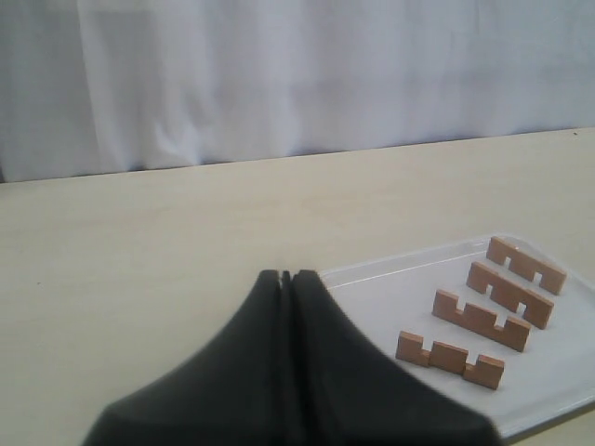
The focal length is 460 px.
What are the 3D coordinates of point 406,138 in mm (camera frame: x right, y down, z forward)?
(180, -103, 743)

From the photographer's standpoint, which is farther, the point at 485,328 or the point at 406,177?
the point at 406,177

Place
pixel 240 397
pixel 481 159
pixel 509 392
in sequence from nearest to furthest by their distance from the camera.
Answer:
pixel 240 397
pixel 509 392
pixel 481 159

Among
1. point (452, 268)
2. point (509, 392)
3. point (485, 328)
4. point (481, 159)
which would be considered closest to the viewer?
point (509, 392)

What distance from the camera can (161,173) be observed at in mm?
666

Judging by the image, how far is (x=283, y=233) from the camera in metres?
0.518

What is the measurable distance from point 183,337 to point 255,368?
33.7 centimetres

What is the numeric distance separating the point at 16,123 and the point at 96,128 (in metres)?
0.099

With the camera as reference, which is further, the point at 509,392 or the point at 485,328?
the point at 485,328

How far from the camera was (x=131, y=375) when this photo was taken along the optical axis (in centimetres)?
35.2

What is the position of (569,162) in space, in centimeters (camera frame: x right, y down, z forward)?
(39.8, -5.9, 67.2)

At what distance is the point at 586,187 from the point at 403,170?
0.765ft

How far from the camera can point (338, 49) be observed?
2.127 feet

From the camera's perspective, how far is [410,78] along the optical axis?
2.271 ft

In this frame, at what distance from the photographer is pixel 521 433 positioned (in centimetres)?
29.3

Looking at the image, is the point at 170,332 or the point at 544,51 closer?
the point at 170,332

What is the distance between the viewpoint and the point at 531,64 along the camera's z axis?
0.718 m

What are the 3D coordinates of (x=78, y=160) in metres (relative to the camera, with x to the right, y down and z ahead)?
(-0.308, -0.060, 0.653)

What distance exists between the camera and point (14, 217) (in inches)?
22.42

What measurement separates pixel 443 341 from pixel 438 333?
10mm

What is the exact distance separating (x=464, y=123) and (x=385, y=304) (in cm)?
45.4

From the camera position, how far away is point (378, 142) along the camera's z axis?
735mm

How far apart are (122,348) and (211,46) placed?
0.403 metres
